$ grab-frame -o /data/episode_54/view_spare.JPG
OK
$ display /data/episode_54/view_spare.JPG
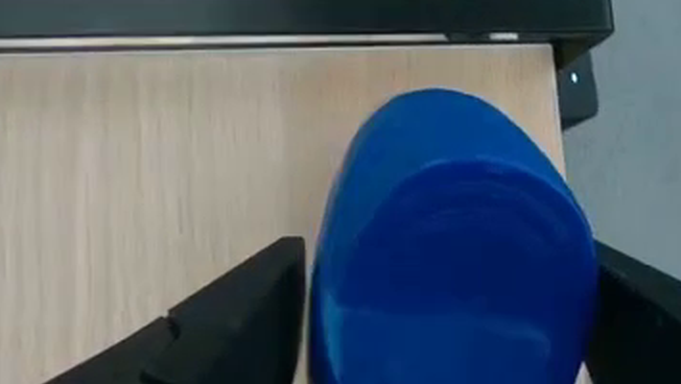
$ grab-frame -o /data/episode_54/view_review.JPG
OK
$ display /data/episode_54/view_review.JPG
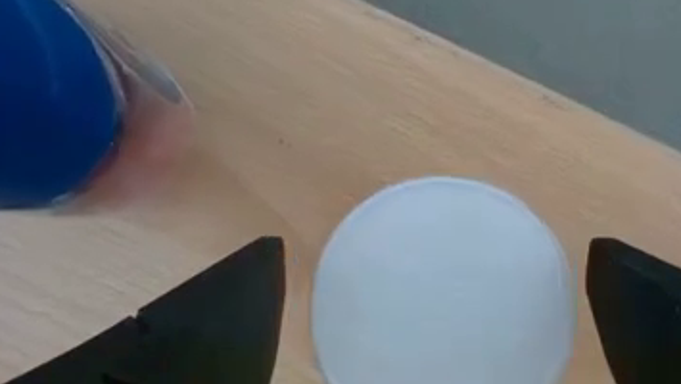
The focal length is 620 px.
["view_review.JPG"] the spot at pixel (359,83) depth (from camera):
19 cm.
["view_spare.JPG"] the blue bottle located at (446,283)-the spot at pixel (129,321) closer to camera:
The blue bottle located at (446,283).
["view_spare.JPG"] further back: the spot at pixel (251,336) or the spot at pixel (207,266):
The spot at pixel (207,266).
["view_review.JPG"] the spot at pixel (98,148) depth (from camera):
11 cm.
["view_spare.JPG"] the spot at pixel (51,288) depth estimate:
18 cm.
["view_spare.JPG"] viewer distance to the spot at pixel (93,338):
18 cm.
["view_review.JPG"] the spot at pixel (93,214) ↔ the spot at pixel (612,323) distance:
15 cm.
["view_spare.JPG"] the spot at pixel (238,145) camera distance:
18 cm.
